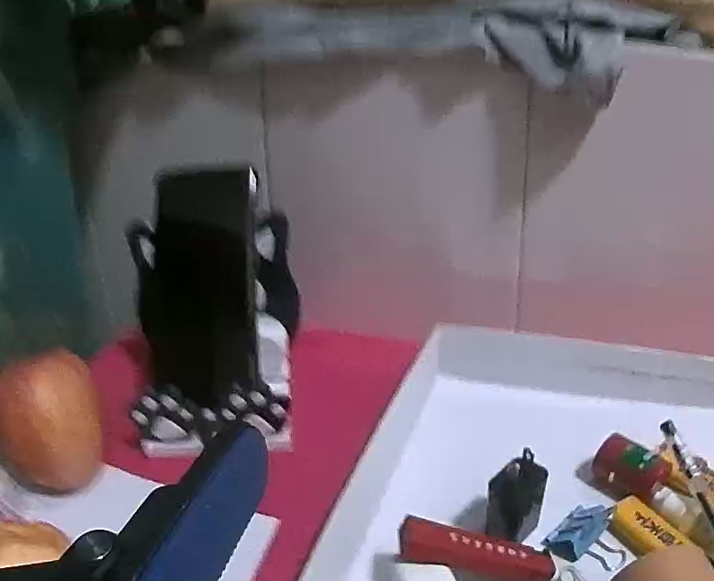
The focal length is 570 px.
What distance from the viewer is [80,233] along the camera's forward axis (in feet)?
1.488

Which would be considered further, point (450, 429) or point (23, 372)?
point (450, 429)

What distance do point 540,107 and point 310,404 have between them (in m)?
0.261

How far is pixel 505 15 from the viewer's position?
343mm

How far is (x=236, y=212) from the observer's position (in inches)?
14.70

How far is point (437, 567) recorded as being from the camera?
9.25 inches

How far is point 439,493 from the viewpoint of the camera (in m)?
0.314

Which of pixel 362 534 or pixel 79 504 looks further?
pixel 79 504

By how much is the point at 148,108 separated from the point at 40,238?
0.448ft

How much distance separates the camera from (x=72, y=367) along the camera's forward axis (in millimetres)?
324

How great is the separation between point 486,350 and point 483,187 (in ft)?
0.381

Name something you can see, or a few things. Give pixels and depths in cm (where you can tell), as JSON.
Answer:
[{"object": "phone", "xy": [204, 284], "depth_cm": 36.4}, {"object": "paw-footed stand", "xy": [217, 413]}]

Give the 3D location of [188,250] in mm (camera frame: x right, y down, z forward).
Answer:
(-114, -26, 369)

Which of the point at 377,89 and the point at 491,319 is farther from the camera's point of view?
the point at 491,319

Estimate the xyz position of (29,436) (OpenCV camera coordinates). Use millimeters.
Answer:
(-200, 84, 290)

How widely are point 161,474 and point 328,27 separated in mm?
318

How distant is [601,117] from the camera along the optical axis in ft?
1.135

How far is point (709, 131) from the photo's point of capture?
325mm
